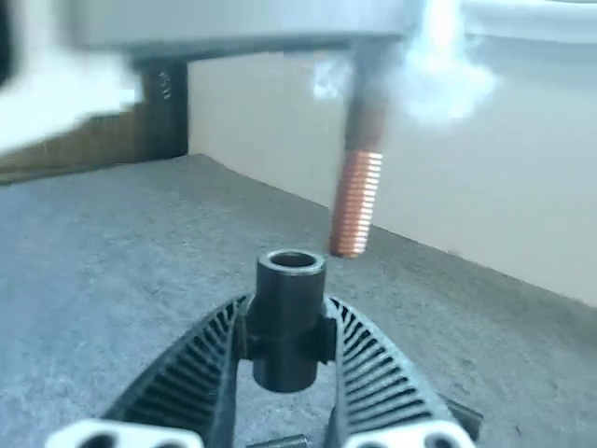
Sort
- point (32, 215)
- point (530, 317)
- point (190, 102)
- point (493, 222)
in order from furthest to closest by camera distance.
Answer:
point (190, 102)
point (32, 215)
point (493, 222)
point (530, 317)

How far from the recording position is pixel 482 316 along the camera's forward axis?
0.39 metres

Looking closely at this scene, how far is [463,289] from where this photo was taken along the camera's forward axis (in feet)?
1.41

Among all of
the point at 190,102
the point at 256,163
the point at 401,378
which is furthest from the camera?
the point at 190,102

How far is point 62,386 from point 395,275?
30.9 cm

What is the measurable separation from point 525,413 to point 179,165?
614mm

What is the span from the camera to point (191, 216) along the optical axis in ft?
1.77

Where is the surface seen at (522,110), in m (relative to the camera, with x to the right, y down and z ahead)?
(0.213, -0.114, 0.421)

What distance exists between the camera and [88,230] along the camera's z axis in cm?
48.3

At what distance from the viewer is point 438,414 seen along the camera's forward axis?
0.264 feet

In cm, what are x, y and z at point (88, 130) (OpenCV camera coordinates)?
(-35.2, -15.0, 67.2)

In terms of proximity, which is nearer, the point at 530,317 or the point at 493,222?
the point at 530,317

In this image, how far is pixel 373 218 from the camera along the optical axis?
0.57 metres

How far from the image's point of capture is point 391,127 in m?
0.52

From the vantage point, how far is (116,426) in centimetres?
7.2

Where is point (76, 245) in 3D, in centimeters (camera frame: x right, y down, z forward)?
(-24.9, 2.2, 45.2)

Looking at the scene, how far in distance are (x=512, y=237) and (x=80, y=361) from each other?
42.4 centimetres

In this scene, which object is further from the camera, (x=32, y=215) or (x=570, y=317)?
(x=32, y=215)

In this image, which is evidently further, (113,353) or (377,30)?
(113,353)

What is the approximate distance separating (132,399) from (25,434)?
232 mm

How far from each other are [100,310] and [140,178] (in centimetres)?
33.5

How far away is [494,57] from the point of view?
425 mm

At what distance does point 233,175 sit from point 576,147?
0.49m
